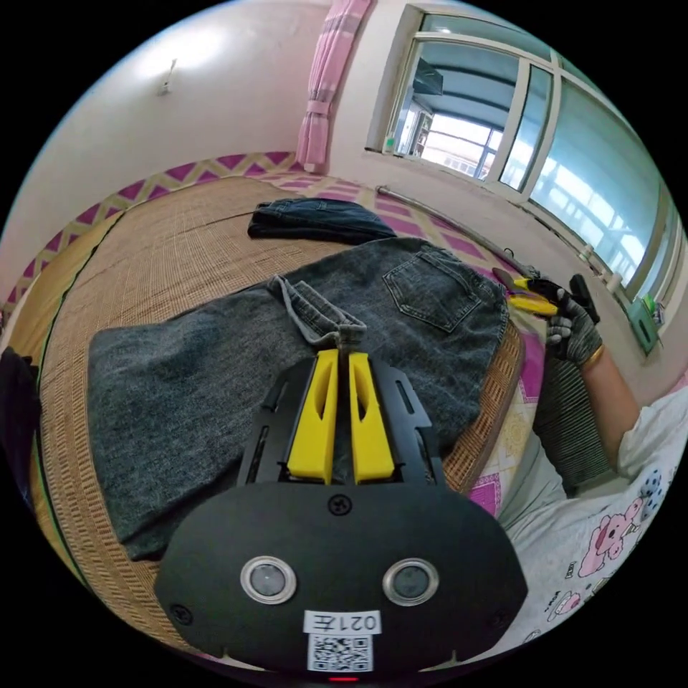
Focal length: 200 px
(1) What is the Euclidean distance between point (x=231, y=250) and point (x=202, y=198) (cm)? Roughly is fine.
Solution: around 73 cm
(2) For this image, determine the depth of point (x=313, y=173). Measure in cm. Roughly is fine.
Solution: around 136 cm
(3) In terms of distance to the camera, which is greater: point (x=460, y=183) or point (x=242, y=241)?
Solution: point (x=460, y=183)
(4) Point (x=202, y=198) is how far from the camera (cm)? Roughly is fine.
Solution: around 62 cm
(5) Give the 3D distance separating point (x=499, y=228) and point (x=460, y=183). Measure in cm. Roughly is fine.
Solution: around 32 cm
